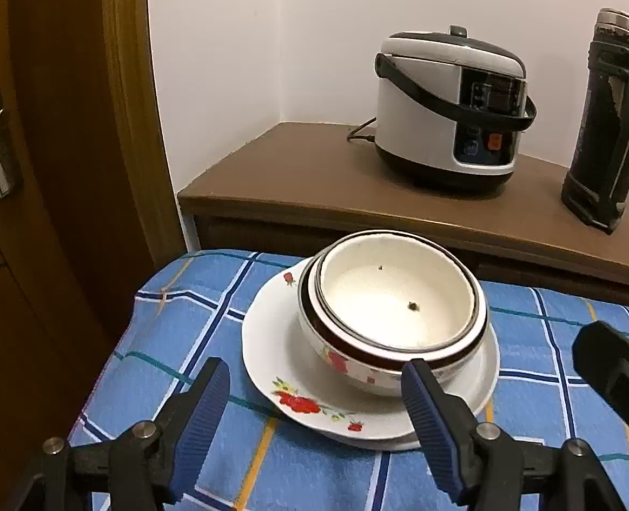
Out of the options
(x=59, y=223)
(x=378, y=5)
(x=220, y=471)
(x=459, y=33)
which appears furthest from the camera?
(x=378, y=5)

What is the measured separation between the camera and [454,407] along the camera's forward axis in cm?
8.2

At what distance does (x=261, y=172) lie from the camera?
1.496 feet

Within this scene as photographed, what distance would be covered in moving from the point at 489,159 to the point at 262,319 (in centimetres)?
32.6

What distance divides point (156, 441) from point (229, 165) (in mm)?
463

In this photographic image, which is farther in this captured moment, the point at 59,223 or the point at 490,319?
the point at 59,223

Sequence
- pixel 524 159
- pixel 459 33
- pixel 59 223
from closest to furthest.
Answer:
pixel 459 33 < pixel 59 223 < pixel 524 159

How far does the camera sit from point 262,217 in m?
0.40

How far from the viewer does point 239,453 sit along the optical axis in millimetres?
190

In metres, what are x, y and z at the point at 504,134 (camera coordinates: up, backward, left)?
(0.154, -0.345, -0.234)

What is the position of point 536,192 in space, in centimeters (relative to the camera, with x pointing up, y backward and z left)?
(10.7, -43.9, -35.3)

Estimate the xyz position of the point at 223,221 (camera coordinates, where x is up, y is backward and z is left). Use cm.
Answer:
(4.5, -42.1, 11.8)

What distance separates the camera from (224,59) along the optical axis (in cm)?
43.6

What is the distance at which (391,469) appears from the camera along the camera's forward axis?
7.09 inches

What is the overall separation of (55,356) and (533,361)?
0.65 m

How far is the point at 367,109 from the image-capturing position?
66.1 cm

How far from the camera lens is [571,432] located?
179mm

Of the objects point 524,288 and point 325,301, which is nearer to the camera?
point 325,301

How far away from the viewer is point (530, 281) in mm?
344

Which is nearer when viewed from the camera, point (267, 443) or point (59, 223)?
point (267, 443)

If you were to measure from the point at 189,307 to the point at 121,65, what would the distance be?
10.06 inches

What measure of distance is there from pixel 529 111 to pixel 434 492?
1.486 ft

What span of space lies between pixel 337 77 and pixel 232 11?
0.933 feet
